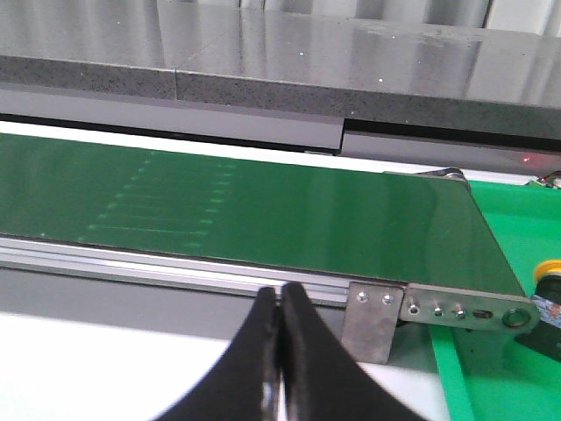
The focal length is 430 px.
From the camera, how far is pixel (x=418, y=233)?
Along the camera's viewing axis, pixel (x=418, y=233) is 32.0 cm out.
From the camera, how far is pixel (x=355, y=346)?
Along the camera's viewing axis, pixel (x=355, y=346) is 29.8 cm out.
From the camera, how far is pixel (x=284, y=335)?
Along the camera's viewing axis, pixel (x=284, y=335) is 9.0 cm out.
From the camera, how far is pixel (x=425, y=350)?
Along the camera's viewing axis, pixel (x=425, y=350) is 31.6 cm out.
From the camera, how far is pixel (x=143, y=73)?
Along the camera's viewing axis, pixel (x=143, y=73) is 55.6 cm out.
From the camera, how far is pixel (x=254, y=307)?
Along the camera's viewing axis, pixel (x=254, y=307) is 9.9 cm out.
